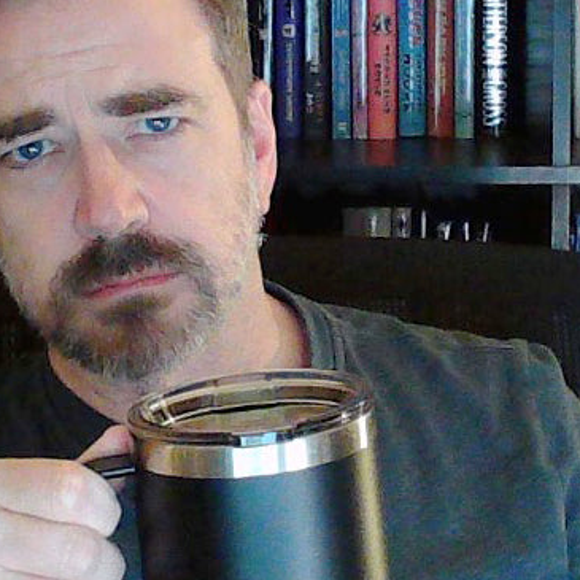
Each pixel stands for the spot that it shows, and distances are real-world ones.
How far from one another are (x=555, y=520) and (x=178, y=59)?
0.43 m

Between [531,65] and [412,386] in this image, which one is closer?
[412,386]

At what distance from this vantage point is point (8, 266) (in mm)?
1153

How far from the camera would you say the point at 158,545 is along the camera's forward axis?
0.72 metres

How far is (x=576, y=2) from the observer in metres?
1.85

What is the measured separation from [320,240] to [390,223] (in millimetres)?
525

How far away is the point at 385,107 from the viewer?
6.15 feet

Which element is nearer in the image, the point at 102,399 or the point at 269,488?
the point at 269,488

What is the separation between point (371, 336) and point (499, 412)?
0.42 ft

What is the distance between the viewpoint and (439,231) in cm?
192

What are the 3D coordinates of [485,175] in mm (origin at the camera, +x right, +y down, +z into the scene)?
(213, -125, 1701)

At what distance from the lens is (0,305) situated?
134 cm

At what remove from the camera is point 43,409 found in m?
1.20

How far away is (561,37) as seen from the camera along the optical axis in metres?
1.73

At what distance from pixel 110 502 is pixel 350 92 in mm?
1179

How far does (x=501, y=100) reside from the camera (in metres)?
1.87

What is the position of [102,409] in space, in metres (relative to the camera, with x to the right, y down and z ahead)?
(-0.14, 0.09, 1.19)

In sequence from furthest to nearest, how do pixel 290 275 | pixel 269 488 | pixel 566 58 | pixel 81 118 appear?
pixel 566 58 → pixel 290 275 → pixel 81 118 → pixel 269 488

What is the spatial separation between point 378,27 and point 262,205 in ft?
2.22

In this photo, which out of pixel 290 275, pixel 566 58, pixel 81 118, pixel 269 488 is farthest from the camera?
pixel 566 58

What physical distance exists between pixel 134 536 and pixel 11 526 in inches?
12.3

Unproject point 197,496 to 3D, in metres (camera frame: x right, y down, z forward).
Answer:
(-0.04, 0.09, 0.69)

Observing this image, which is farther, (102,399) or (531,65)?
(531,65)
